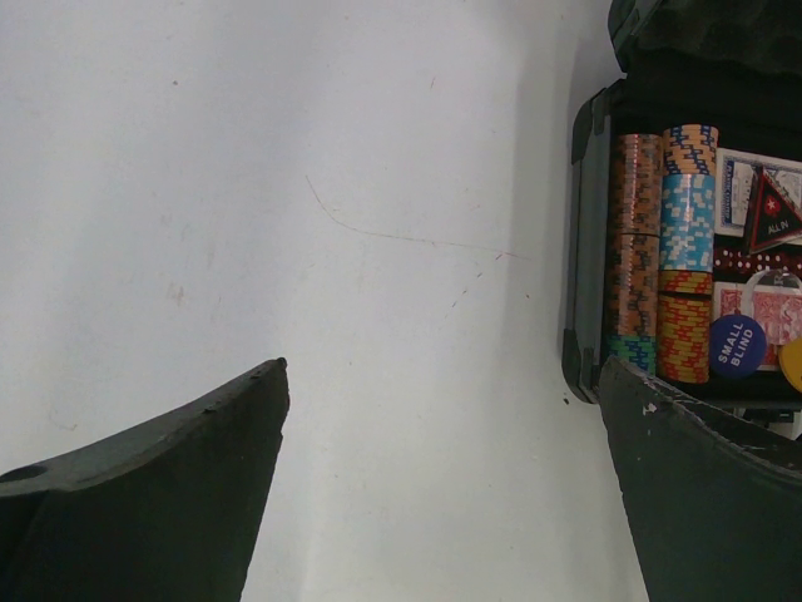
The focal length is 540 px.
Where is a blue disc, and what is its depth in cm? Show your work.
Position in the image: (737, 332)
Edge pixels: (738, 315), (738, 378)
Size in the image = 378 - 315 = 63 px
Real size ≈ 4.6 cm
Distance from the camera = focal length · real size / size in the image = 540 · 4.6 / 63 = 39.4 cm
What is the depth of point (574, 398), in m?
0.393
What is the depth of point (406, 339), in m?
0.360
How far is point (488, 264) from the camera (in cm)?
37.7
